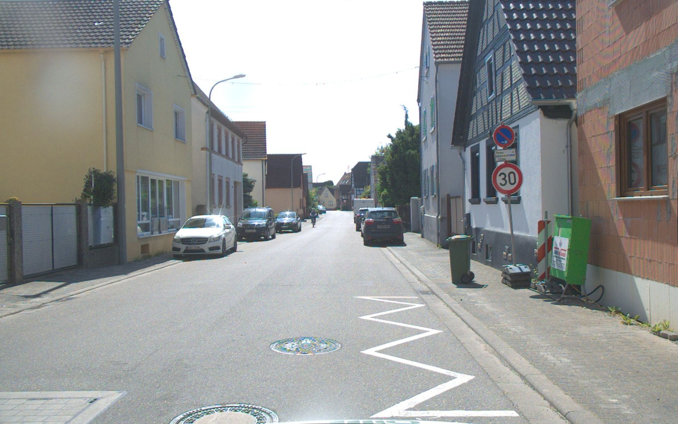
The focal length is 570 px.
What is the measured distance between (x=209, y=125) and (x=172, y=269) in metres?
14.3

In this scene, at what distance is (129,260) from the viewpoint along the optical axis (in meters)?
18.6

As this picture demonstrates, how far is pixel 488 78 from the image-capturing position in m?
14.4

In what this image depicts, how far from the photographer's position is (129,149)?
18.7m

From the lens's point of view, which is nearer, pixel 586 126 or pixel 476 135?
pixel 586 126

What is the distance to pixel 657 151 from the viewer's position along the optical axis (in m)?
7.62

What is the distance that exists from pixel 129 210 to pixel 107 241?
4.89ft

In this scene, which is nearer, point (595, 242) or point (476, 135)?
point (595, 242)

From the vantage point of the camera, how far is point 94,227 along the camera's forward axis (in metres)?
16.7

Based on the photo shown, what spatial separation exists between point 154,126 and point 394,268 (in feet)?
36.8

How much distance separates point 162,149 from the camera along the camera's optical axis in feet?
72.5

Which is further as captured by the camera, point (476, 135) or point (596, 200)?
point (476, 135)

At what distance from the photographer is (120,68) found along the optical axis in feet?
59.3

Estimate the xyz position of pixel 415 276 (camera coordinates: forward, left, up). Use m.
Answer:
(13.38, -1.67, -1.52)

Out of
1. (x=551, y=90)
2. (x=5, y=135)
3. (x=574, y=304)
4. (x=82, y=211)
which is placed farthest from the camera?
(x=5, y=135)

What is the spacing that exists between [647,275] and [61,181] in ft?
56.3

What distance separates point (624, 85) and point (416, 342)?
4.72 metres

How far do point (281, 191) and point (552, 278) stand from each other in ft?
228

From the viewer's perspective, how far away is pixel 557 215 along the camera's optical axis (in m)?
10.2

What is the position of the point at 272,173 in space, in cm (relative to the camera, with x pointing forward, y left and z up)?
(7958, 1007, 463)

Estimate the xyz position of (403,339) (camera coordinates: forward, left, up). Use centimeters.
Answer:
(675, -70, -148)

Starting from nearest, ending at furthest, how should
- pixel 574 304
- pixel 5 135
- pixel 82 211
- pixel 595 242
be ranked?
pixel 574 304
pixel 595 242
pixel 82 211
pixel 5 135

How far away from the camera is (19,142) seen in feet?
60.6
